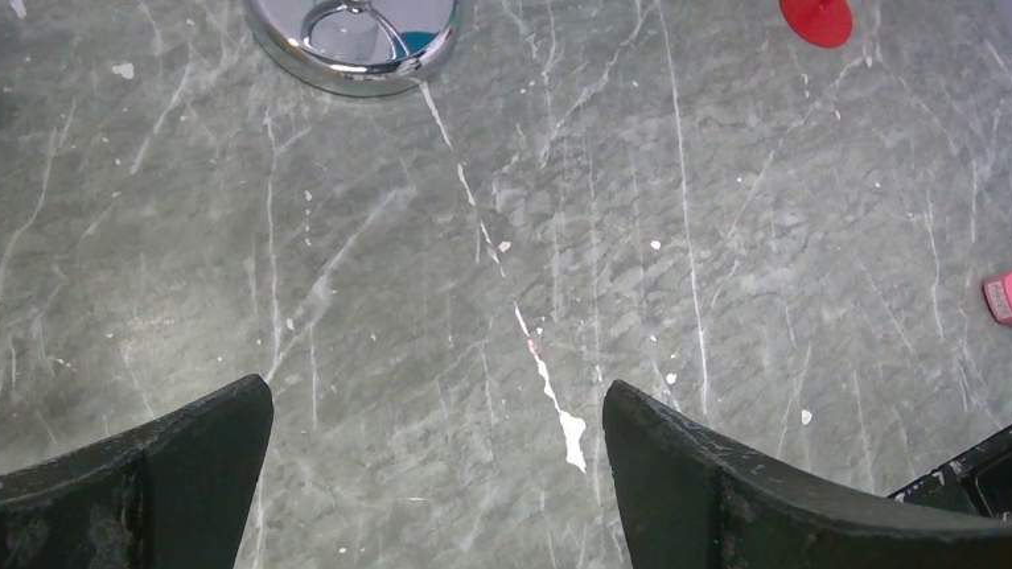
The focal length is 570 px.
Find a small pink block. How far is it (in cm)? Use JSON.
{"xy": [1002, 287], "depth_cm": 44.9}
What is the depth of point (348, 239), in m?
0.35
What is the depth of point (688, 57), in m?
0.45
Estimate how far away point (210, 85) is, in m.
0.36
